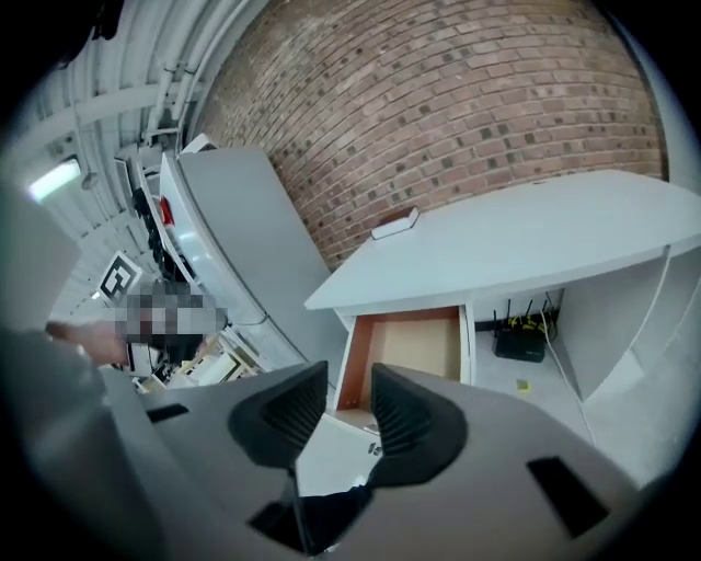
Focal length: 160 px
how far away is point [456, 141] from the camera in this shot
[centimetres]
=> 45.7 cm
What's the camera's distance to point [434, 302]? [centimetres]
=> 29.4 cm
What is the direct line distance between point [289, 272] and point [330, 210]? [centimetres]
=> 40.6 cm
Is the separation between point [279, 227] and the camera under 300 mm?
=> No
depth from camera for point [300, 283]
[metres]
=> 0.845 m
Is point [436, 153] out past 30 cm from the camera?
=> Yes
